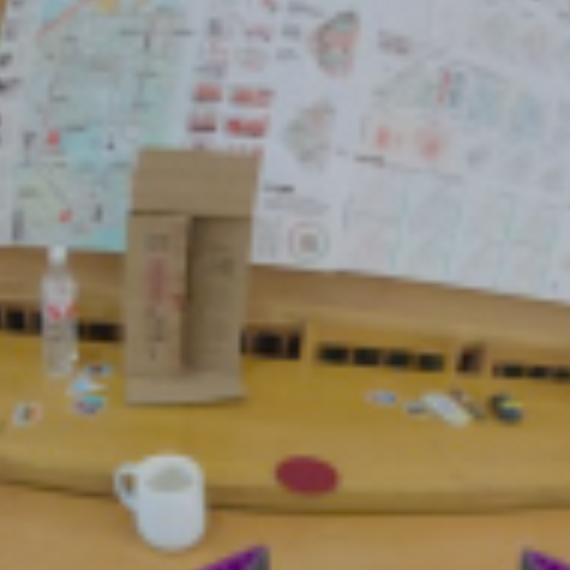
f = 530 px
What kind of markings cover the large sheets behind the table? They are covered with map-like drawings and diagrams, some in pale blue-green and some in red.
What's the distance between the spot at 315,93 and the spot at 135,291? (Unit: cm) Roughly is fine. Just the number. 51
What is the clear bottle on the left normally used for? Holding a drink
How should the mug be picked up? Grip it by its handle or around its body and keep it upright in case there is something inside.
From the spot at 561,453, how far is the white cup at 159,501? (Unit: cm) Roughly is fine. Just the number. 69
